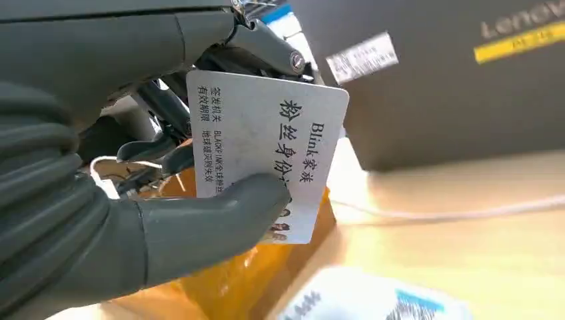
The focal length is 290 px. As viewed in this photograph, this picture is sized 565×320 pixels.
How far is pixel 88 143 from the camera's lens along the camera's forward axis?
2.392 feet

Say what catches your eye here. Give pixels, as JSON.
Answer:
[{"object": "sensor", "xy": [374, 303]}, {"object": "card", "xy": [266, 157]}]

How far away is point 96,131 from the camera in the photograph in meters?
0.739
